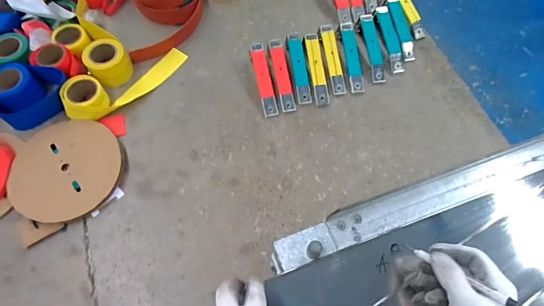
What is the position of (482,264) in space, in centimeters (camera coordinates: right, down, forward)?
(23.2, 12.3, 38.2)

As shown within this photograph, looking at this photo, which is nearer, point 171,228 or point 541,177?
point 541,177

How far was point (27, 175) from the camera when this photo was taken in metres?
1.398

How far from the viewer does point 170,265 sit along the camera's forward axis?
1.282m

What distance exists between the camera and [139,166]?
4.789 ft

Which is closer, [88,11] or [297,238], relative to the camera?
[297,238]

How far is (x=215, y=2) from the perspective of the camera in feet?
6.357

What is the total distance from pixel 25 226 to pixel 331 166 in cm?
123.4

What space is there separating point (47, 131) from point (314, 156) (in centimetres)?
115.6

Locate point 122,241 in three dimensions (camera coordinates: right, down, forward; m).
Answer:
(-0.566, 0.336, 1.309)

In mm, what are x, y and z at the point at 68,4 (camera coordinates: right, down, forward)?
(-1097, -801, 1866)

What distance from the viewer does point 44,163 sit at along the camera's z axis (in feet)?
4.624

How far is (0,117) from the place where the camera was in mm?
1466

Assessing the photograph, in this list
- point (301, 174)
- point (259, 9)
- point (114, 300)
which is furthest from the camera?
point (259, 9)

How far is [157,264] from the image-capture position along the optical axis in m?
1.272

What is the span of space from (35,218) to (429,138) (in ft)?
5.527

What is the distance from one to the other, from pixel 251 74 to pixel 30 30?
1085 mm

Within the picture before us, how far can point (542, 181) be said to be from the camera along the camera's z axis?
0.534 metres

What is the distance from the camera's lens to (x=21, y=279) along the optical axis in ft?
4.149

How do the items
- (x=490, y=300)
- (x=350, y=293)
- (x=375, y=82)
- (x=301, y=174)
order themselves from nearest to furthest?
1. (x=490, y=300)
2. (x=350, y=293)
3. (x=301, y=174)
4. (x=375, y=82)

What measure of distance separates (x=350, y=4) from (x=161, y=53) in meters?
1.053

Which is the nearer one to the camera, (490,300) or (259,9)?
(490,300)

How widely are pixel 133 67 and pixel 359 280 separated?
155.6 cm
